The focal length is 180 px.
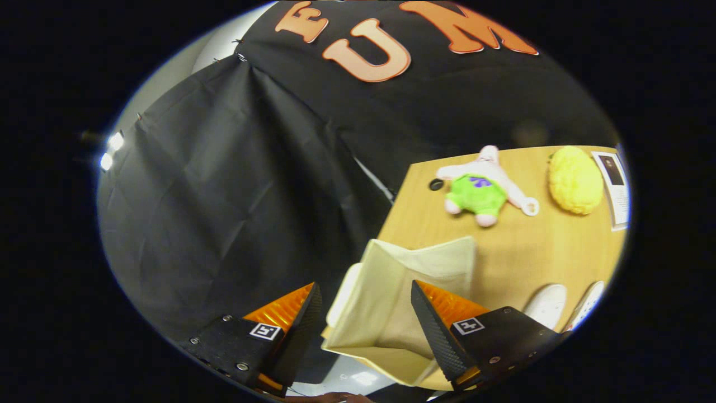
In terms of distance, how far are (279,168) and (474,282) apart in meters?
0.78

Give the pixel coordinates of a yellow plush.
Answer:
(575, 179)

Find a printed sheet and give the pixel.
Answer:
(614, 187)

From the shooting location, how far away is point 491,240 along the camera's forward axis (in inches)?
12.96

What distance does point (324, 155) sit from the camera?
2.527 ft

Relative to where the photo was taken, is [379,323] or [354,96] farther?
[354,96]

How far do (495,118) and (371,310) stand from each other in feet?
2.39

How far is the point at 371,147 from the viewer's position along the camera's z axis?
85.6cm

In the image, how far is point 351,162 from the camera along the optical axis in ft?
2.81

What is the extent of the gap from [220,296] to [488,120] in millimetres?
1281

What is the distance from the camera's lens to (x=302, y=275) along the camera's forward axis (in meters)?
0.71

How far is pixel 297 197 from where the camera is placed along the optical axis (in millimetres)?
723

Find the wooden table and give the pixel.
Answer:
(537, 247)

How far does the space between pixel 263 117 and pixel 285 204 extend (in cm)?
47.5

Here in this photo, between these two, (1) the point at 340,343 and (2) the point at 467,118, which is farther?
(2) the point at 467,118

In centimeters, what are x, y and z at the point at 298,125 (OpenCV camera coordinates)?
(-28.9, -43.1, 71.5)

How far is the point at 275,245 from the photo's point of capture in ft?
2.17

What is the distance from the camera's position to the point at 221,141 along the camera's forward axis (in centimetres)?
55.0

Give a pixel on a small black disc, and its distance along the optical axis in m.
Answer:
[436,184], 0.550 m

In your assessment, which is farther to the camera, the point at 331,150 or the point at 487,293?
the point at 331,150

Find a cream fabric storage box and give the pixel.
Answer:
(411, 268)

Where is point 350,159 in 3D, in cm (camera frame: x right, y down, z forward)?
(-6.1, -27.5, 85.5)
